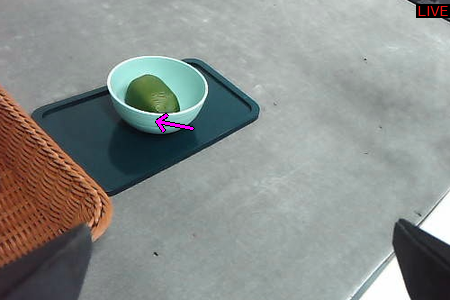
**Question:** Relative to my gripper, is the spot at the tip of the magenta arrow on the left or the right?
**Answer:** Left

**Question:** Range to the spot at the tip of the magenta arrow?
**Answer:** 48.5 cm

